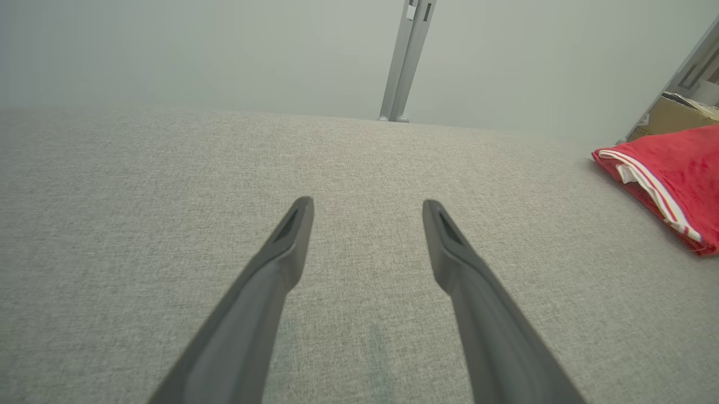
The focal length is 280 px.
How far from the surface at (454, 151) is the surface at (408, 151)?
=> 59 mm
Estimate depth: the surface at (394, 179).
=> 255 mm
Distance of the surface at (509, 62) from the lens?
=> 701 mm
Based on this photo, what's the distance between the surface at (267, 164) and the surface at (312, 271)?
=> 116 mm
Give me the difference in range between the surface at (408, 151) and the surface at (267, 164), the first being farther.
=> 61 mm
When you look at this picture and think about how far things are from the camera, which would you say is nearer, the surface at (373, 248) or the surface at (454, 151)?
=> the surface at (373, 248)
